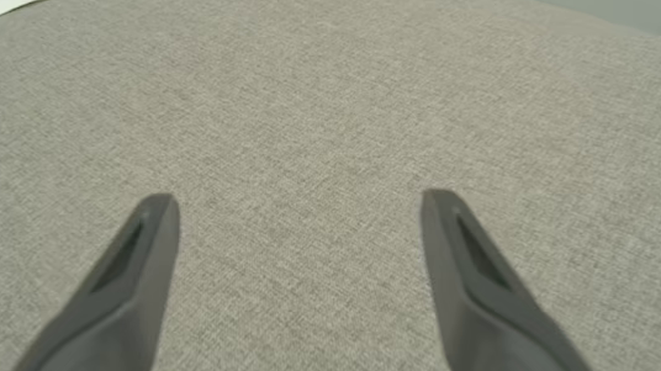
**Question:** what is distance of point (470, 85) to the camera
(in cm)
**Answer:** 28.5

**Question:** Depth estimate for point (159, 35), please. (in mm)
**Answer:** 326

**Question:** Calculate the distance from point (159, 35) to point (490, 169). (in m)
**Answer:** 0.194

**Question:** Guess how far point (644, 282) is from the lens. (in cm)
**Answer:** 19.9

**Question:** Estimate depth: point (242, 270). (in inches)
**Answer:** 8.0

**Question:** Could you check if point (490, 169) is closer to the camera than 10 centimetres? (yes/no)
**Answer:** no

